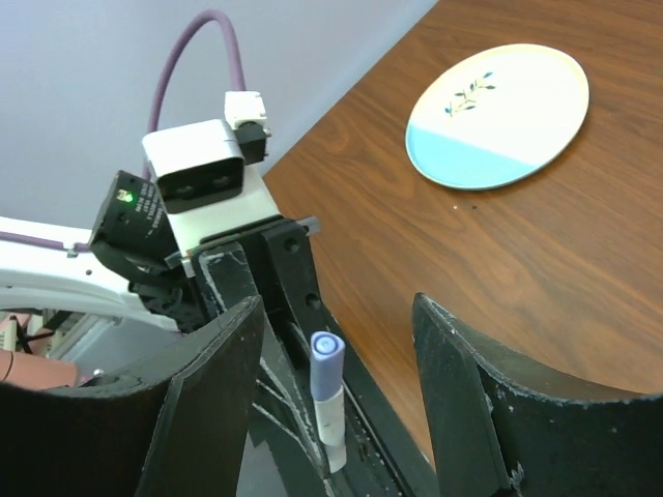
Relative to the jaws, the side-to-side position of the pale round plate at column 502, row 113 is 19 centimeters right.
